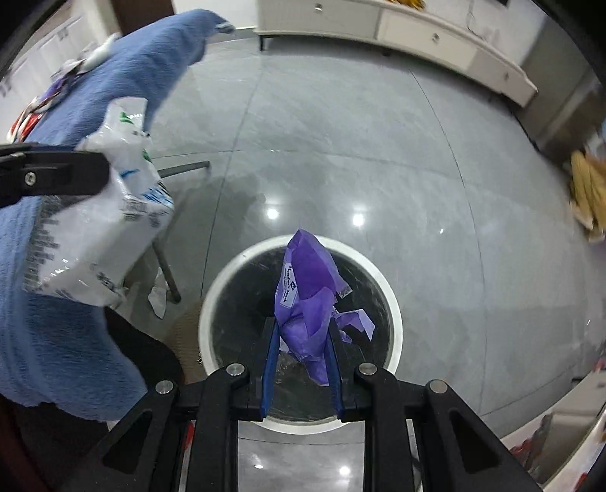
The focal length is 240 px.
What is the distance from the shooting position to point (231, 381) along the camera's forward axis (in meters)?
0.06

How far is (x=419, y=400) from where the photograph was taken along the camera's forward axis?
0.06 meters

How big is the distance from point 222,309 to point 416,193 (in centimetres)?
61.3

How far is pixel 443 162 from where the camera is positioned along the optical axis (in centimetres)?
69.7

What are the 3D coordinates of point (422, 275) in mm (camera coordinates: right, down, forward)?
(307, 71, 549)

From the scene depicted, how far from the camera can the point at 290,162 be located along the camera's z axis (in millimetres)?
644

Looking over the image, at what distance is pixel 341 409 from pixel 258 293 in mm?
286

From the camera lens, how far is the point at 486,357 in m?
0.48

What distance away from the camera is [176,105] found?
2.472ft

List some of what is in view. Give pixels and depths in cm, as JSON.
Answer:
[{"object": "white-rimmed bin", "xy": [243, 311], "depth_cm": 31.6}, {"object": "purple wrapper", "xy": [308, 304], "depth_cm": 10.4}]

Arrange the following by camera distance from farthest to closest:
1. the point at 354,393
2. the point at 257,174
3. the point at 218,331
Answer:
the point at 257,174 > the point at 218,331 > the point at 354,393

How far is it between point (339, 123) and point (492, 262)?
26.76 inches

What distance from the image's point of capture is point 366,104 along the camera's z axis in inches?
30.61

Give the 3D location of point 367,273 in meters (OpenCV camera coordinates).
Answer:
(0.080, 0.034, 0.285)

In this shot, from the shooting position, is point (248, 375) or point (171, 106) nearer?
point (248, 375)

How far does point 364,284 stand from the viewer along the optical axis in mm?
295

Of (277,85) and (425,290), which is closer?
(425,290)

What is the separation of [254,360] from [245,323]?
267 millimetres
